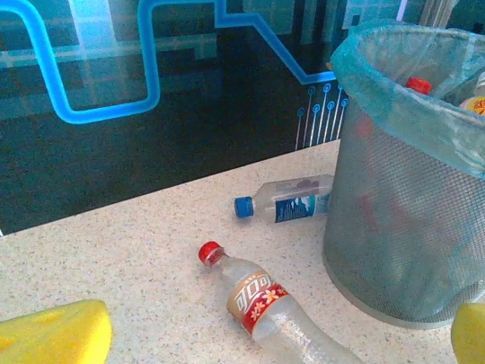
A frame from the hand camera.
Depth reading at the blue-capped bottle located at <284, 200>? Answer in a sentence. Answer: Its depth is about 0.512 m.
Give the lateral move that would center the gripper on the blue-capped bottle located at <284, 200>. Tell me briefly. Answer: Maybe 0.005 m right.
